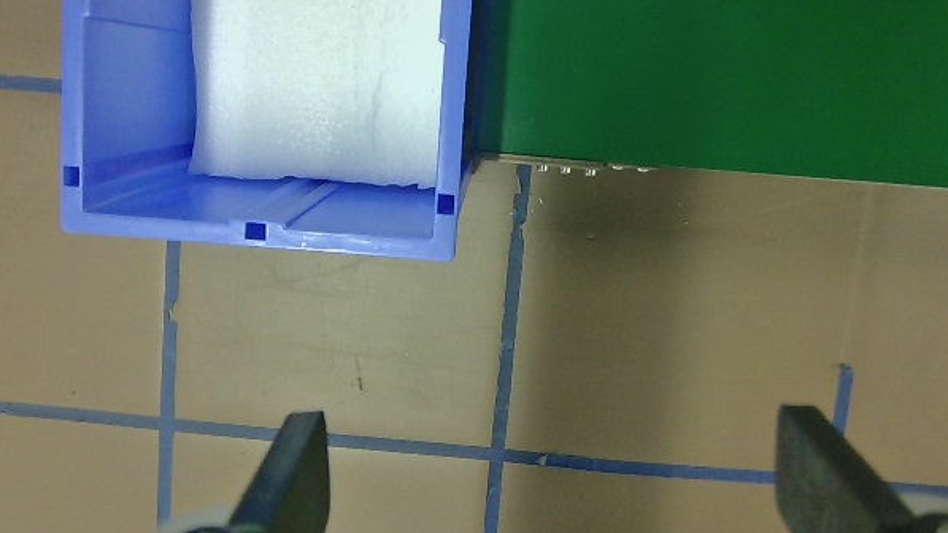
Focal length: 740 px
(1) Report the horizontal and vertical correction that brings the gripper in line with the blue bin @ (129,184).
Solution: 21.6 cm to the left / 1.6 cm up.
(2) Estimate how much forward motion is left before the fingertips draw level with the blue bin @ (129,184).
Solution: 25.5 cm.
